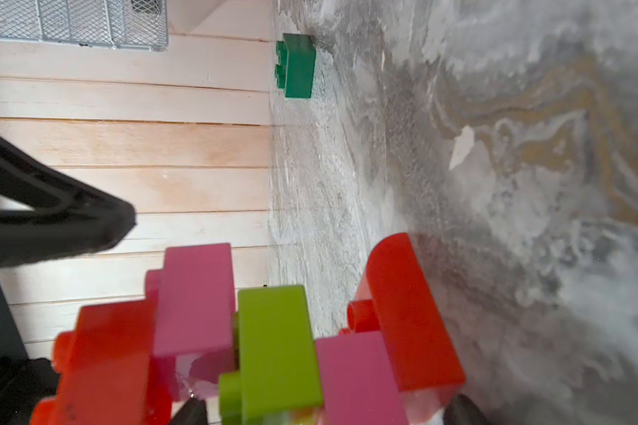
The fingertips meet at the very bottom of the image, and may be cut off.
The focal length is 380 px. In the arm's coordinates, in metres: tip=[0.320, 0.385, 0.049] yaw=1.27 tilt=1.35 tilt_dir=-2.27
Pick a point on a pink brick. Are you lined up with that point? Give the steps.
Pink brick: pixel (193, 293)
Where the gripper would land if lowered straight down: (332, 419)
Offset right in the picture ≈ -0.023 m
Offset up in the picture ≈ 0.025 m
Picture right, in the arm's axes = (cos(yaw), sin(yaw)) = (cos(1.27), sin(1.27)) = (0.296, 0.955)
Picture up, in the arm's axes = (-sin(yaw), cos(yaw)) = (-0.955, 0.296)
Move = offset right × picture right + offset up × picture up = -0.023 × (0.296, 0.955) + 0.025 × (-0.955, 0.296) = (-0.031, -0.015) m
Goal = tip + move = (0.320, 0.385) + (-0.031, -0.015) = (0.289, 0.370) m
Length of the move = √((-0.031)² + (-0.015)²) = 0.034 m
Lined up (within 0.02 m)? 0.034 ≥ 0.02, so no
